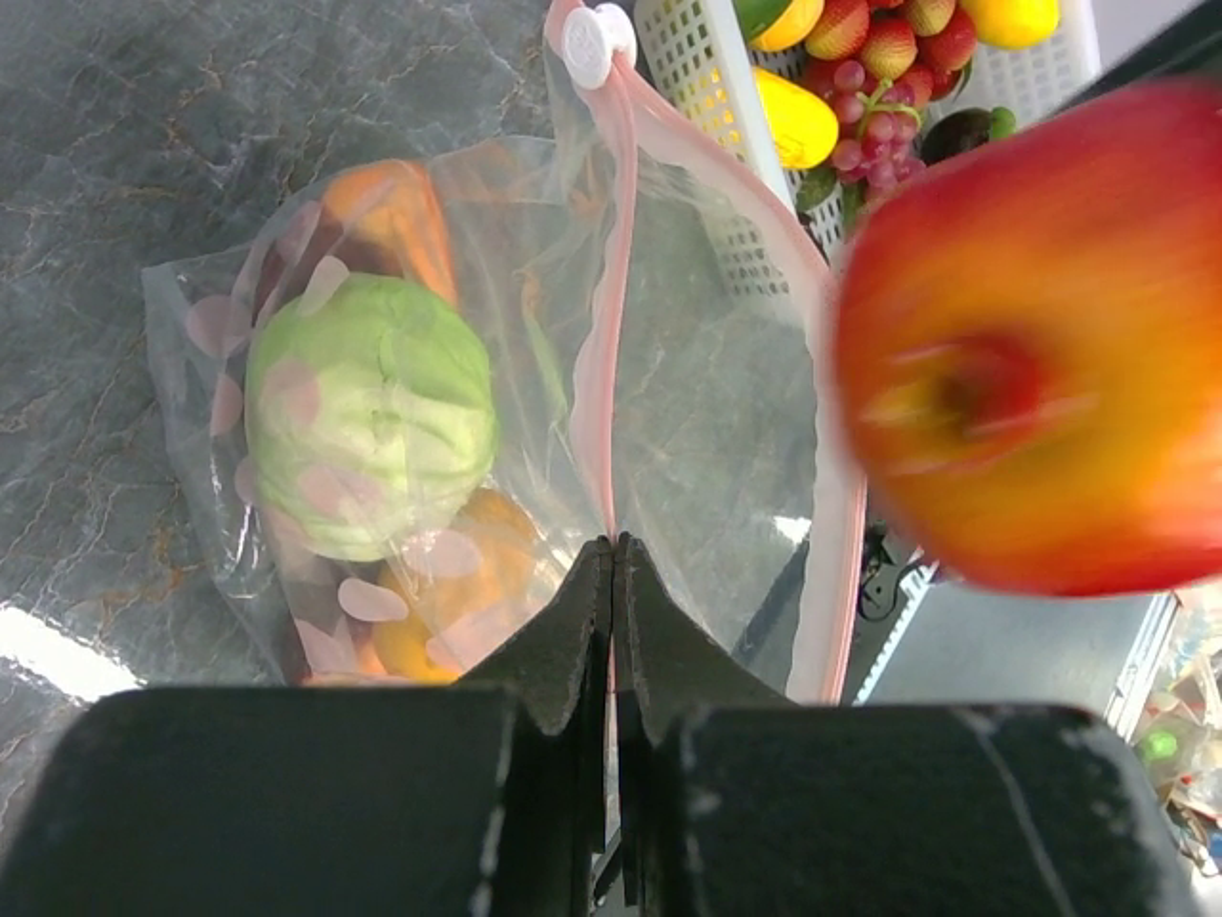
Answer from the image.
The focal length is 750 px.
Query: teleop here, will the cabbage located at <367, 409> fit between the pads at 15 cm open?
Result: yes
